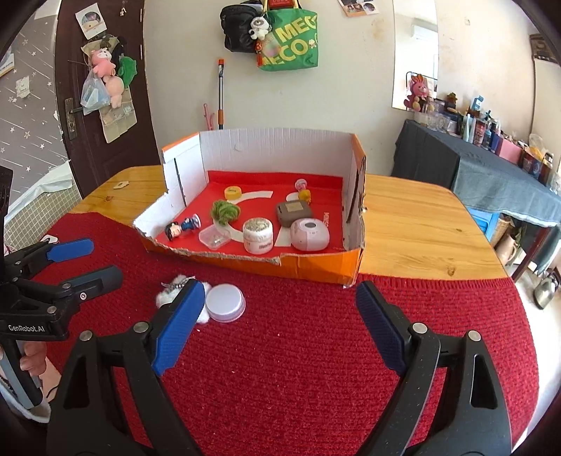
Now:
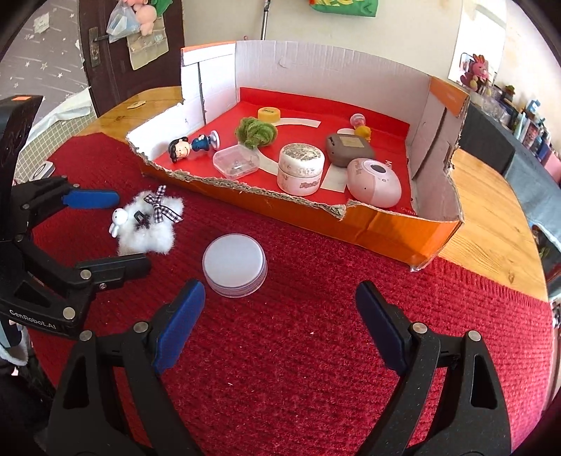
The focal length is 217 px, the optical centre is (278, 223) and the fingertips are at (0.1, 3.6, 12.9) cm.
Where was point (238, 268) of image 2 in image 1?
[227, 302]
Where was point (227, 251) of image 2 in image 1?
[218, 294]
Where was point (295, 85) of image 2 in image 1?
[249, 163]
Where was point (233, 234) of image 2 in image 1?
[221, 284]
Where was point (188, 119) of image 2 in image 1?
[173, 205]
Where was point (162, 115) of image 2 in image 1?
[155, 204]
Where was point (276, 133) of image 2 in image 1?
[239, 211]
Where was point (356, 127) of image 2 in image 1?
[299, 191]
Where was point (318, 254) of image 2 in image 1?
[276, 288]
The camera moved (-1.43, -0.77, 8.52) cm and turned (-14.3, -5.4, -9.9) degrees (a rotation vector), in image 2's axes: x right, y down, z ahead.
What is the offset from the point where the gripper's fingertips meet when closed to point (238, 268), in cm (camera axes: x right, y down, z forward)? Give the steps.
Same point in image 1: (227, 302)
Lens distortion: too large to triangulate
Depth: about 12.1 cm
Right of the camera = (x - centre x) * depth / focal length = (238 - 278) * 12.1 / 217 = -2.2 cm
Down from the camera = (y - centre y) * depth / focal length = (268 - 223) * 12.1 / 217 = 2.5 cm
Offset = (right, down, depth) - fingertips = (-2.2, 2.5, 12.1) - (0.1, 3.6, 12.9) = (-2.3, -1.1, -0.8) cm
Would closing now pinch that exact spot? maybe
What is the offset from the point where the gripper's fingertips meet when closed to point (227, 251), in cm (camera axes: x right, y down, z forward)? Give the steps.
Same point in image 1: (218, 294)
Lens distortion: too large to triangulate
Depth: about 12.7 cm
Right of the camera = (x - centre x) * depth / focal length = (227 - 278) * 12.7 / 217 = -3.0 cm
Down from the camera = (y - centre y) * depth / focal length = (251 - 223) * 12.7 / 217 = 1.6 cm
Offset = (right, down, depth) - fingertips = (-3.0, 1.6, 12.7) - (0.1, 3.6, 12.9) = (-3.1, -2.0, -0.2) cm
Would closing now pinch that exact spot? no
